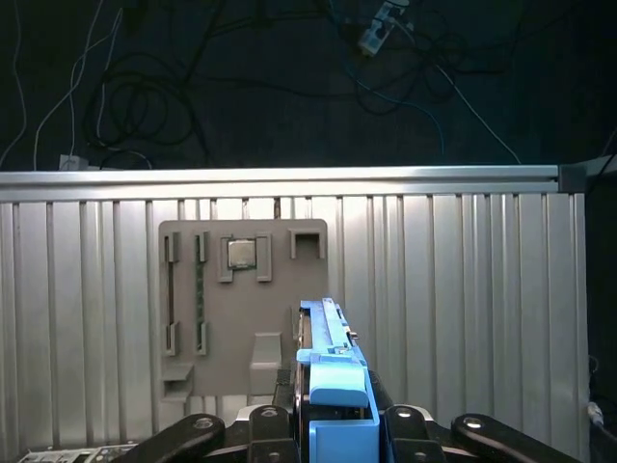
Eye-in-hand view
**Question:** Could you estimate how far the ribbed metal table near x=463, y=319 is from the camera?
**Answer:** 501 mm

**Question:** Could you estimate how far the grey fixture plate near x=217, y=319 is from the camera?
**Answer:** 470 mm

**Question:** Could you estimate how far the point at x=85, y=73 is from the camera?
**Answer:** 1264 mm

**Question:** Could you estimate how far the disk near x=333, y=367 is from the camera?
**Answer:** 118 mm

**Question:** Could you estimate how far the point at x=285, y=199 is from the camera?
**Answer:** 485 mm

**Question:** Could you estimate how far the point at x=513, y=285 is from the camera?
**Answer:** 505 mm

